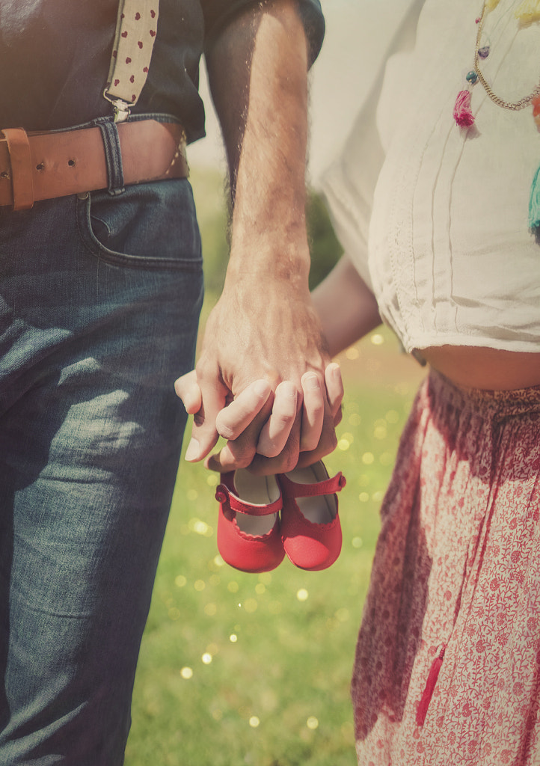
Operator: Width of the red baby shoe near (311,516) please.
[A] 5.1 centimeters
[B] 3.1 centimeters
Robot: A
Operator: Width of the belt loop near (113,158) please.
Robot: 1.3 centimeters
Operator: So how far away from us is the red thread on skirt in this picture?
[A] 76.7 centimeters
[B] 32.8 centimeters
[C] 21.5 centimeters
[D] 50.2 centimeters
Robot: A
Operator: What's the biggest dimension of the belt loop near (113,158)?
[A] 5.7 centimeters
[B] 10.7 centimeters
Robot: A
Operator: If I'm looking through this camera, how far away is the belt loop near (113,158)?
[A] 68.9 centimeters
[B] 33.0 centimeters
Robot: A
Operator: how far is it the belt loop near (113,158) to the red thread on skirt near (430,687)
[A] 32.5 centimeters
[B] 52.6 centimeters
[C] 20.1 centimeters
[D] 12.4 centimeters
Robot: B
Operator: Report the longest visible dimension of the red thread on skirt.
[A] 3.6 centimeters
[B] 1.7 centimeters
[C] 7.6 centimeters
Robot: C
